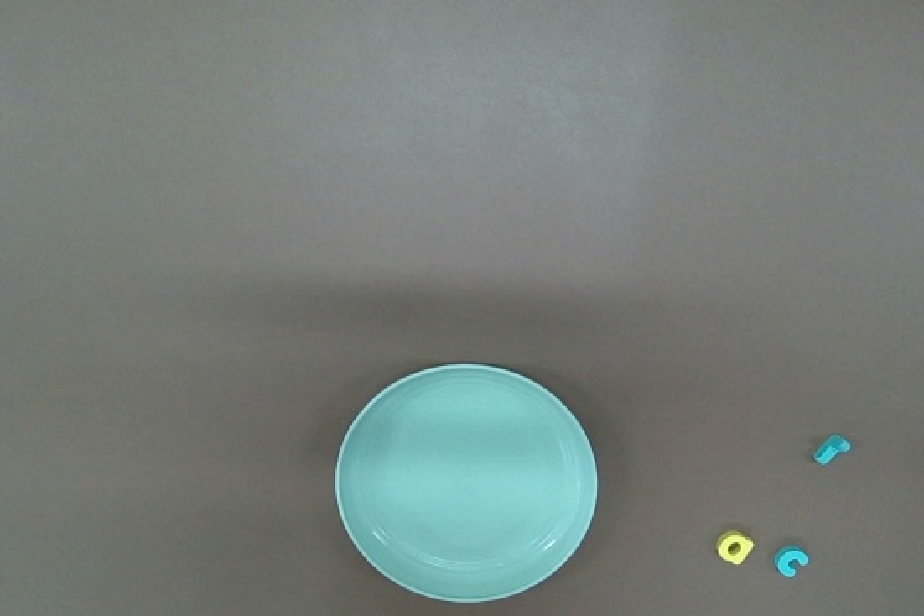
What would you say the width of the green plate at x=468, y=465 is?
Maybe 19.7cm.
